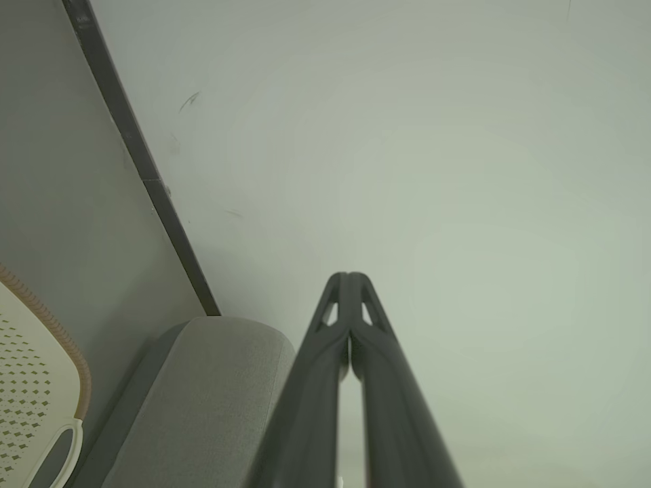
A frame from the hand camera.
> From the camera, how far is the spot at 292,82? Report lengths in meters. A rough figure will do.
0.55 meters
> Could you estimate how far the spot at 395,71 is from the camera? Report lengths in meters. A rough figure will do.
0.51 meters
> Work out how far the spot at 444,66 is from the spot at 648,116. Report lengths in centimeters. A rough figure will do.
34 centimeters
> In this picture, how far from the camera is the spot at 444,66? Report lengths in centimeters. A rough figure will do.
50 centimeters
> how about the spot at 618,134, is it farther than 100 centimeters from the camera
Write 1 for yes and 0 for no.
0
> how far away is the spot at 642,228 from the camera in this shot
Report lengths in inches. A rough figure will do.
22 inches
